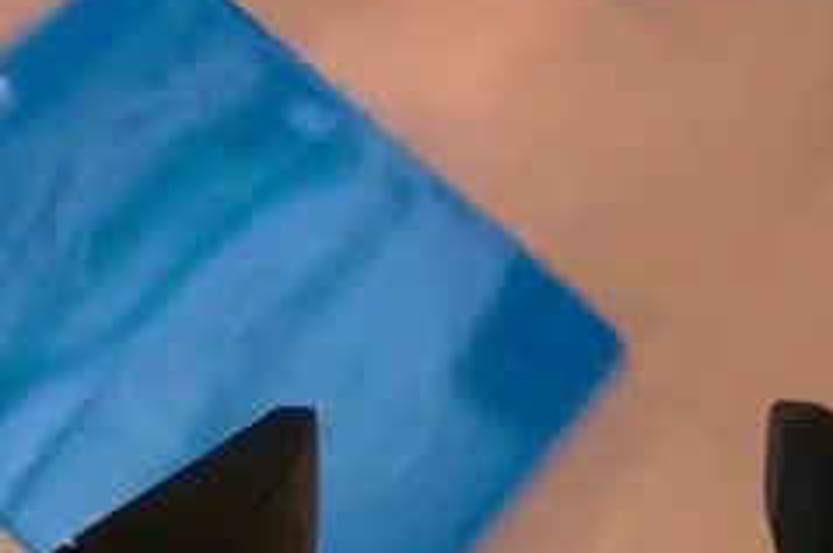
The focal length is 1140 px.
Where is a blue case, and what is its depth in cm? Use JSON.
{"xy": [138, 250], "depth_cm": 28.1}
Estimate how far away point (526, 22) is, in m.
0.338
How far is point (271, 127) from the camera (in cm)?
29.9
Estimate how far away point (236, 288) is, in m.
0.282
